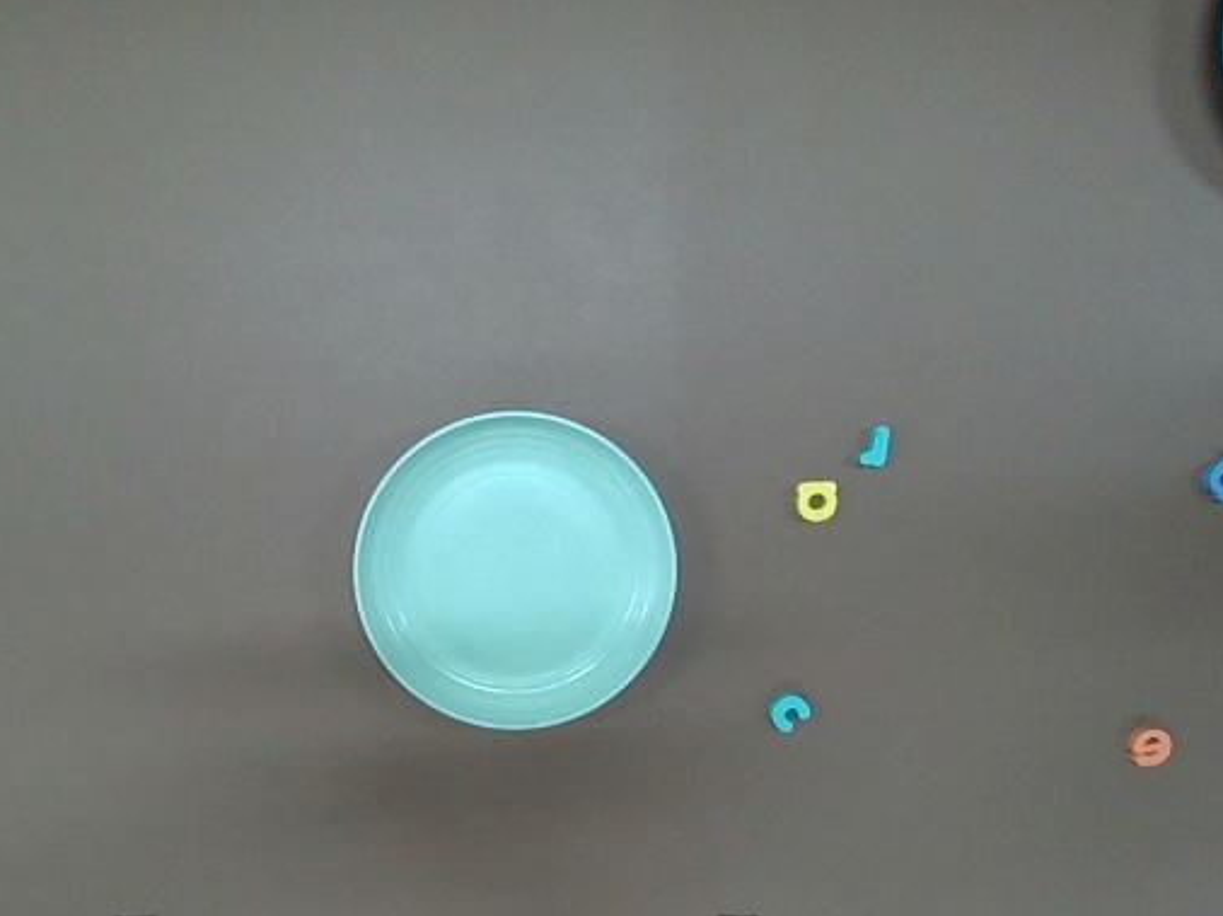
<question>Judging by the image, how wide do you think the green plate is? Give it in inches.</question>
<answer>7.7</answer>
